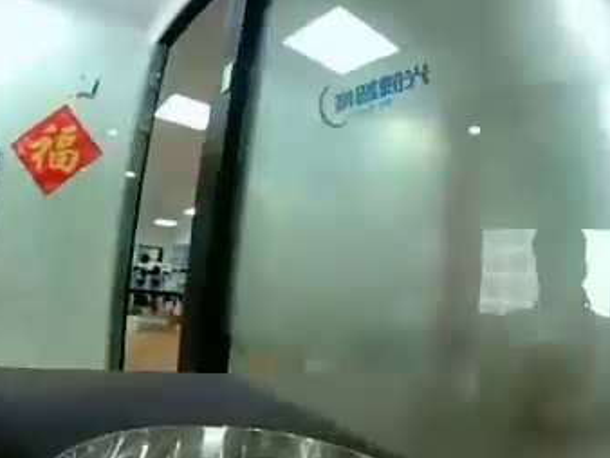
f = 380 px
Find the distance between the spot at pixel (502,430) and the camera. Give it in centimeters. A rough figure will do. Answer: 37
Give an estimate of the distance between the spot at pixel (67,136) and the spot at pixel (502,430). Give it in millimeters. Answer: 1988
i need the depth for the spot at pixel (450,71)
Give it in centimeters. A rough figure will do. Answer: 51
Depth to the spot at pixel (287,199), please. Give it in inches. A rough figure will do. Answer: 30
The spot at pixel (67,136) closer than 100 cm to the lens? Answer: no
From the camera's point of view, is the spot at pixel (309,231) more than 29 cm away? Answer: yes
